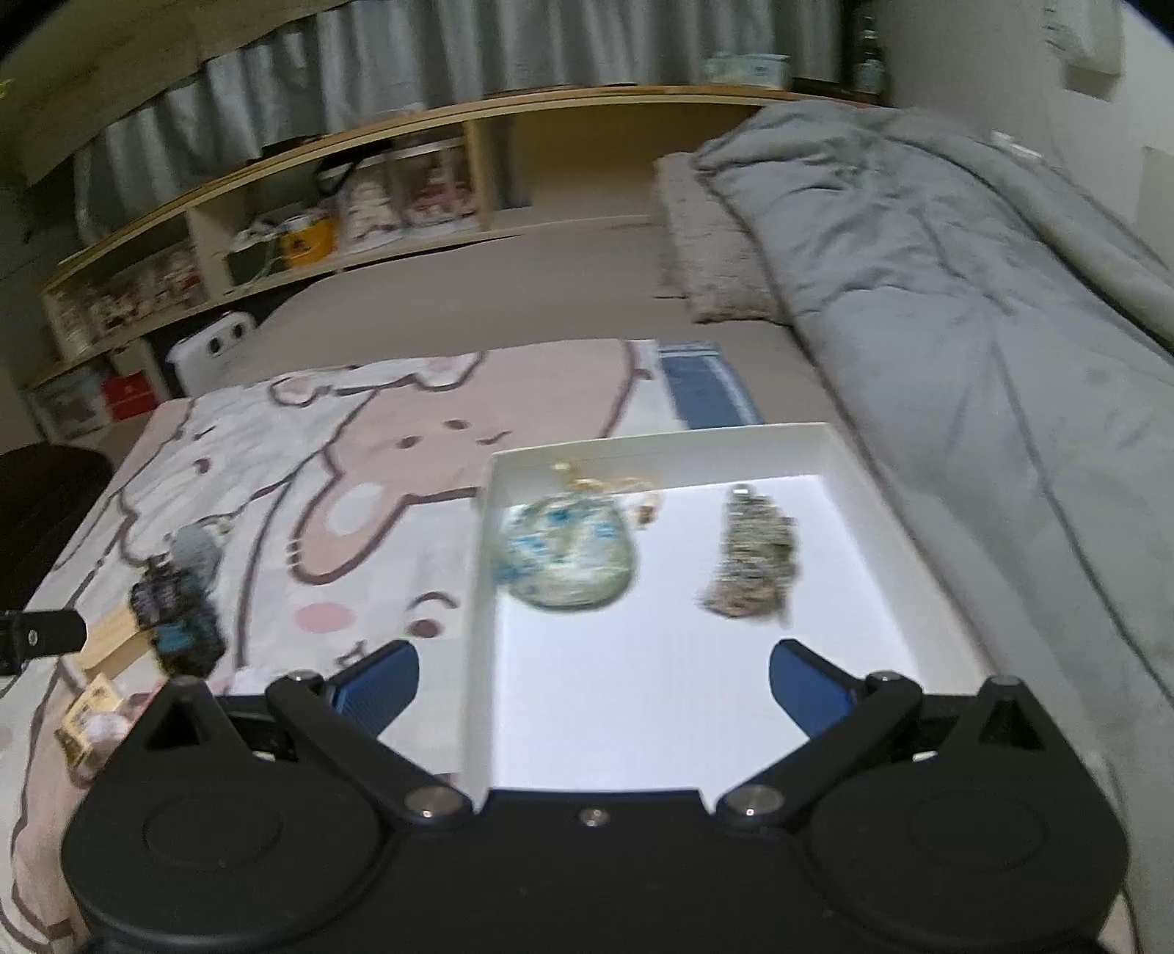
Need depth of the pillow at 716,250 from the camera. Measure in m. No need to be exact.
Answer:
0.71 metres, roughly.
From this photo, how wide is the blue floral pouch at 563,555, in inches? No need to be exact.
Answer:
4 inches
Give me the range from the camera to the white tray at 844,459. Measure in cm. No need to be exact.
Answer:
It's about 38 centimetres away.
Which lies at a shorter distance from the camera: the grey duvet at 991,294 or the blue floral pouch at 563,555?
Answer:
The blue floral pouch is closer.
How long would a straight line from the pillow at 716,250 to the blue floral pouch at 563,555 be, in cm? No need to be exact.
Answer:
That's roughly 57 centimetres.
